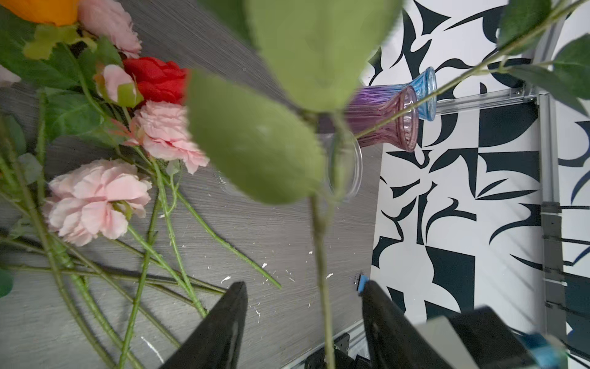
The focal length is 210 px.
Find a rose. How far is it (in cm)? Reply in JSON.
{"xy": [160, 78], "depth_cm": 20.5}
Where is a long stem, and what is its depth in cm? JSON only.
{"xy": [163, 199], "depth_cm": 23.2}
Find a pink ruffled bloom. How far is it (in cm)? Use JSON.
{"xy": [80, 213], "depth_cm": 17.2}
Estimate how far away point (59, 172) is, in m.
0.20
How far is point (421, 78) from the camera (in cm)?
40.4
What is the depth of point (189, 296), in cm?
28.3
